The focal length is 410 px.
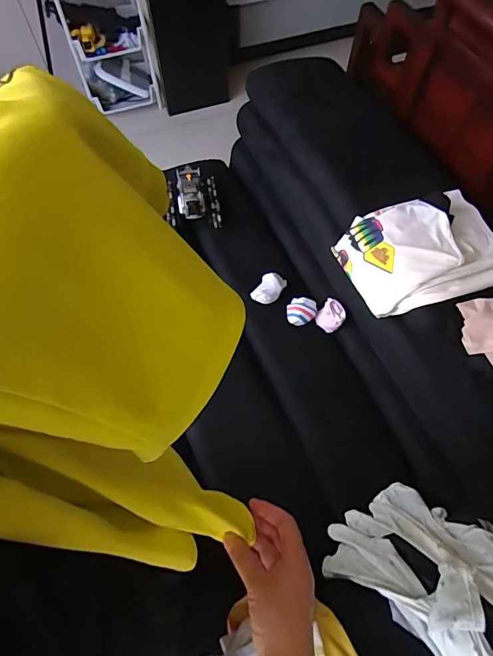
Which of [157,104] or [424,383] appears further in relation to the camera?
[157,104]

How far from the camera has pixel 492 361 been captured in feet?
2.343

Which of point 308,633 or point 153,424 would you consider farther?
point 308,633

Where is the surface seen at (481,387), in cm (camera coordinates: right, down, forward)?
(42.5, 10.5, 73.1)

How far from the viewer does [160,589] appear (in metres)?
0.445

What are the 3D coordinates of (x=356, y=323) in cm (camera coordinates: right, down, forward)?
(29.1, -1.5, 106.8)

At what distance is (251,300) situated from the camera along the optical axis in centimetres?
112.5

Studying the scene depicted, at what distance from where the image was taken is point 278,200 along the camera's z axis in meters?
1.279

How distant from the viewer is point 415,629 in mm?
601

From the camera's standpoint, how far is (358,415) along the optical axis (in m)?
1.041

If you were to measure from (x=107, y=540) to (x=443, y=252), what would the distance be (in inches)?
31.07

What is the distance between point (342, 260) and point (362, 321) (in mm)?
174

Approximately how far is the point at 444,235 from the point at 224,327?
2.558 feet

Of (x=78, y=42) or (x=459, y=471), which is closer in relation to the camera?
(x=459, y=471)

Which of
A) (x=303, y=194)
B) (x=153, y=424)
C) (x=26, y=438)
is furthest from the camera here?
(x=303, y=194)

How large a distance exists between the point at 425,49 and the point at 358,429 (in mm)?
973

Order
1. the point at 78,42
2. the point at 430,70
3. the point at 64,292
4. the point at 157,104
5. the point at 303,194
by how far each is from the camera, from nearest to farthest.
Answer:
the point at 64,292, the point at 430,70, the point at 303,194, the point at 78,42, the point at 157,104

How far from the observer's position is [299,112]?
3.632ft

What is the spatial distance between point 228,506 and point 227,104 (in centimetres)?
193.5

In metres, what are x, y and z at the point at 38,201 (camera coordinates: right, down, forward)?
(-0.091, -0.057, 0.182)

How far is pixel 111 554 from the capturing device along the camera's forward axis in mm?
337

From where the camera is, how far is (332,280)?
3.687 ft

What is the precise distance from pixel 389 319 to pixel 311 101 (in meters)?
0.666
